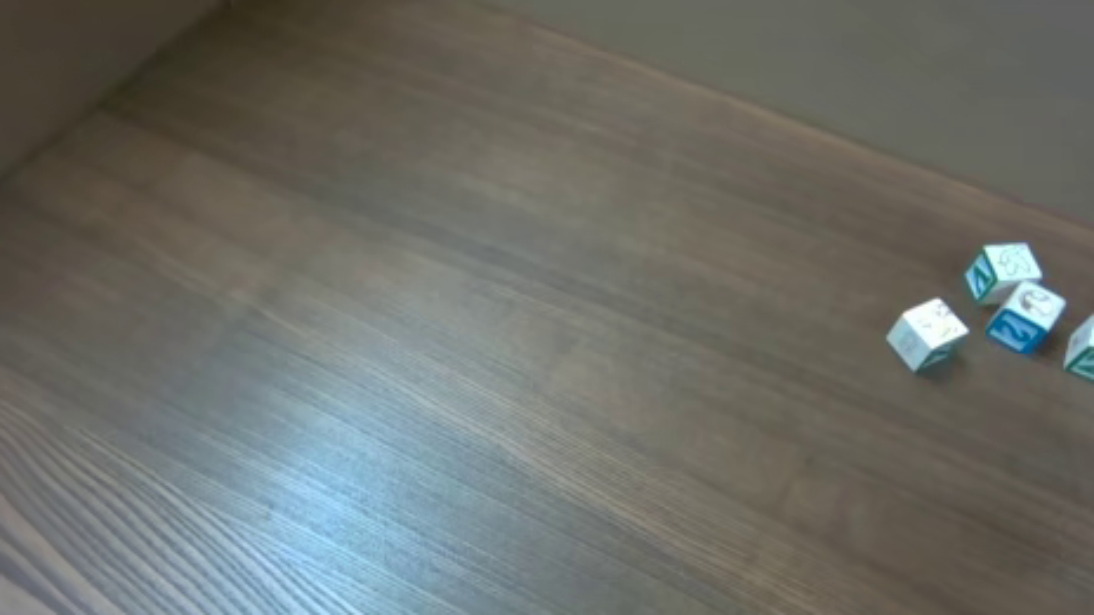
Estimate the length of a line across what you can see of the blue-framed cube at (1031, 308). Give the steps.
Real size ≈ 4.4 cm
Edge pixels: (1006, 346), (1046, 287)
Size in the image = √((1046 − 1006)² + (346 − 287)²) = 71 px
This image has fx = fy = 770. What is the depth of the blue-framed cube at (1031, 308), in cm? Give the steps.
Distance = focal length × real size / size in the image = 770 × 4.4 / 71 = 47.7 cm
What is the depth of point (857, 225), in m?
0.57
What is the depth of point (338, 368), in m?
0.51
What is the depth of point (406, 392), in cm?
49.9
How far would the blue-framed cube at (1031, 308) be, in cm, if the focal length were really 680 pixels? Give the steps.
Distance = focal length × real size / size in the image = 680 × 4.4 / 71 = 42.1 cm
